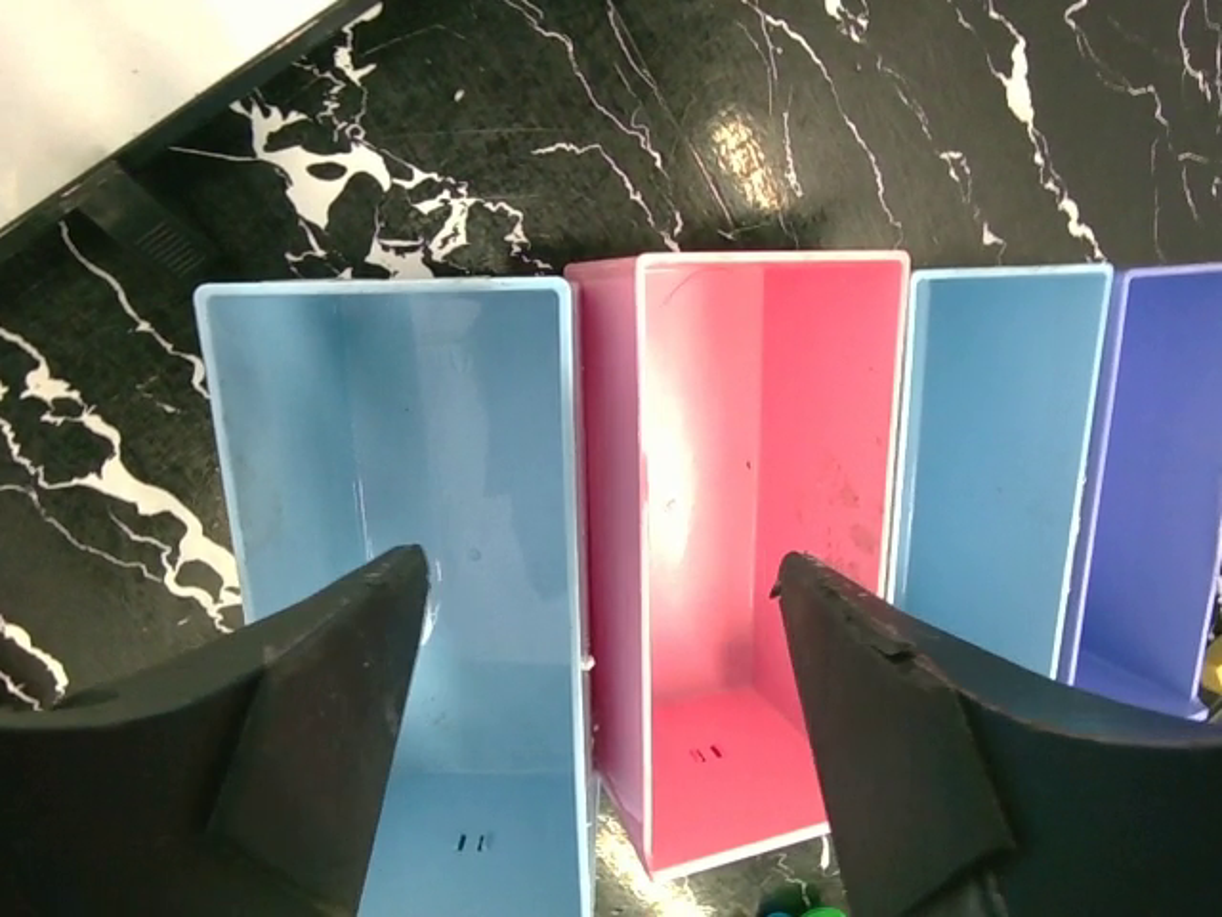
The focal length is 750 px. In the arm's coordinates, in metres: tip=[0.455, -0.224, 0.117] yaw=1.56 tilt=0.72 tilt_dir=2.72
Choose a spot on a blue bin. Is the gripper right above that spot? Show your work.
Blue bin: pixel (1152, 587)
Spot straight below the gripper: (505, 464)
Gap right in the picture ≈ 0.242 m
Gap up in the picture ≈ -0.054 m
Picture right, in the arm's axes = (cos(yaw), sin(yaw)) = (cos(1.56), sin(1.56)) = (0.011, 1.000)
Picture up, in the arm's axes = (-sin(yaw), cos(yaw)) = (-1.000, 0.011)
Move = gap right × picture right + gap up × picture up = 0.242 × (0.011, 1.000) + (-0.054) × (-1.000, 0.011) = (0.057, 0.241) m
Target = tip + move = (0.455, -0.224) + (0.057, 0.241) = (0.512, 0.017) m
Distance to move = √(0.057² + 0.241²) = 0.248 m
Lined up (within 0.02 m)? 0.248 ≥ 0.02, so no
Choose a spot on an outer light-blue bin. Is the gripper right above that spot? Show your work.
Outer light-blue bin: pixel (388, 411)
Spot straight below the gripper: (505, 464)
Gap right in the picture ≈ -0.035 m
Gap up in the picture ≈ 0.018 m
Picture right, in the arm's axes = (cos(yaw), sin(yaw)) = (cos(1.56), sin(1.56)) = (0.011, 1.000)
Picture up, in the arm's axes = (-sin(yaw), cos(yaw)) = (-1.000, 0.011)
Move = gap right × picture right + gap up × picture up = -0.035 × (0.011, 1.000) + 0.018 × (-1.000, 0.011) = (-0.018, -0.035) m
Target = tip + move = (0.455, -0.224) + (-0.018, -0.035) = (0.437, -0.259) m
Distance to move = √((-0.018)² + (-0.035)²) = 0.039 m
Lined up (within 0.02 m)? 0.039 ≥ 0.02, so no
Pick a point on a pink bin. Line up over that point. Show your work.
Pink bin: pixel (739, 373)
Spot straight below the gripper: (505, 464)
Gap right in the picture ≈ 0.082 m
Gap up in the picture ≈ 0.027 m
Picture right, in the arm's axes = (cos(yaw), sin(yaw)) = (cos(1.56), sin(1.56)) = (0.011, 1.000)
Picture up, in the arm's axes = (-sin(yaw), cos(yaw)) = (-1.000, 0.011)
Move = gap right × picture right + gap up × picture up = 0.082 × (0.011, 1.000) + 0.027 × (-1.000, 0.011) = (-0.026, 0.082) m
Target = tip + move = (0.455, -0.224) + (-0.026, 0.082) = (0.429, -0.142) m
Distance to move = √((-0.026)² + 0.082²) = 0.086 m
Lined up before the move (within 0.02 m)? 0.086 ≥ 0.02, so no
